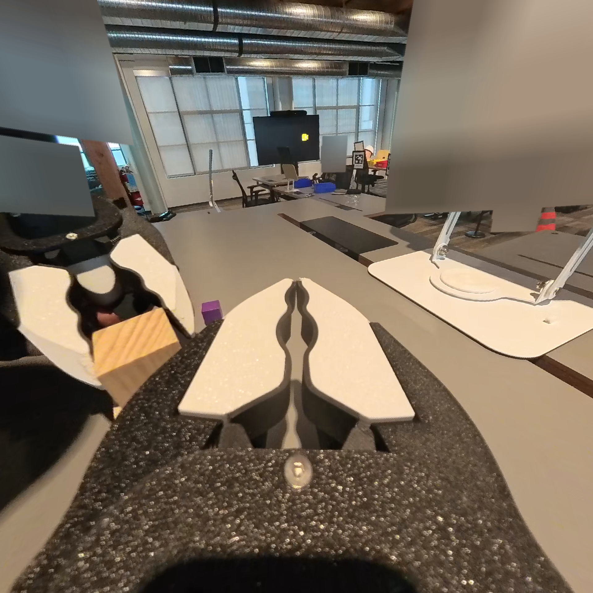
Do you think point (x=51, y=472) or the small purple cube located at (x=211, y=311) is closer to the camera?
point (x=51, y=472)

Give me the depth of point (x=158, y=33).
368.8 centimetres

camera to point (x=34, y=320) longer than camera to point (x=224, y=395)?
yes

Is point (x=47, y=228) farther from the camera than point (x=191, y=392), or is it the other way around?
point (x=47, y=228)

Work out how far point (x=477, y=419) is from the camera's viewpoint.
17.8 centimetres

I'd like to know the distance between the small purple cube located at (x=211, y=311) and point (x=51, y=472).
17.1 centimetres

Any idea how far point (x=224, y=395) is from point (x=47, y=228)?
19.3 centimetres

